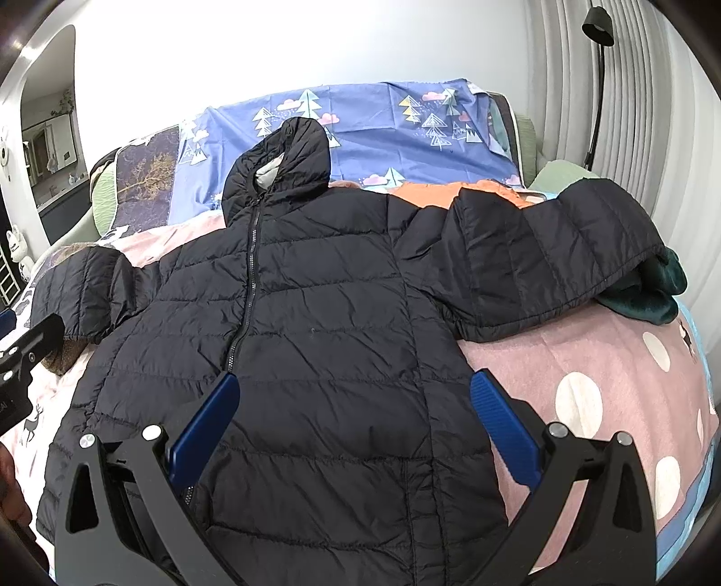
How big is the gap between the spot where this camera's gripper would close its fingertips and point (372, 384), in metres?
0.117

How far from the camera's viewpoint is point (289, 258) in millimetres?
367

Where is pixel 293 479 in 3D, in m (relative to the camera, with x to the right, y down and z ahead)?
(-0.047, 0.139, 0.171)

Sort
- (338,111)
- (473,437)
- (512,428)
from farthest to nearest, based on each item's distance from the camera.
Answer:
(338,111) → (473,437) → (512,428)

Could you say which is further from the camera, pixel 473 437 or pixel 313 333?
pixel 313 333

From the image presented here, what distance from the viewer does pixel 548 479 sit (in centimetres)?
4.4

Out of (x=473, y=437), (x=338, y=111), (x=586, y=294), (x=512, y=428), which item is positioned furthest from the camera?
(x=338, y=111)

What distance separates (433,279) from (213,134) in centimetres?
114.7

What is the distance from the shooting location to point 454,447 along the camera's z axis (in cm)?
18.3

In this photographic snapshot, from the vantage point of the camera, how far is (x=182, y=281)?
0.376 m

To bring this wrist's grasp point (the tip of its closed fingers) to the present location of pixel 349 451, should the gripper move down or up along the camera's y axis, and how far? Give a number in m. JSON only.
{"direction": "down", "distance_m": 0.085}

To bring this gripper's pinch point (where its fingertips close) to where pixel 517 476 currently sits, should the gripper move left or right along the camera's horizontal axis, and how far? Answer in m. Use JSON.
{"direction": "right", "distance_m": 0.050}

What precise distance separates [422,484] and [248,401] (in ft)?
0.544

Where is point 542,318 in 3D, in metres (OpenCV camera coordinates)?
(0.207, 0.026, 0.255)

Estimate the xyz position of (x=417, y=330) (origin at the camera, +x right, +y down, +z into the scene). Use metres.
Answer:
(0.065, 0.038, 0.285)

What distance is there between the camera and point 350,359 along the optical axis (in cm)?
26.2

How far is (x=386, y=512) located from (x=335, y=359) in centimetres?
15.1

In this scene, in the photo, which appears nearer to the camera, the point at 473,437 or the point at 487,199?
the point at 473,437

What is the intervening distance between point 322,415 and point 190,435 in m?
0.161

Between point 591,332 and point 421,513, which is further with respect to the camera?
point 591,332

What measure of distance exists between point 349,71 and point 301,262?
3.591 ft

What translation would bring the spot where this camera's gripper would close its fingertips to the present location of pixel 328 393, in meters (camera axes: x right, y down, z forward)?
(-0.025, 0.051, 0.103)

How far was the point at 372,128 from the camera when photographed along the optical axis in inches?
37.48

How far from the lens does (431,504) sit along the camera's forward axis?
0.497 ft

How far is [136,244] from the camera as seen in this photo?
65.5 centimetres

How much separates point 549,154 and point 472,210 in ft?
4.298

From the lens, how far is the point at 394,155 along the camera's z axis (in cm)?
98.4
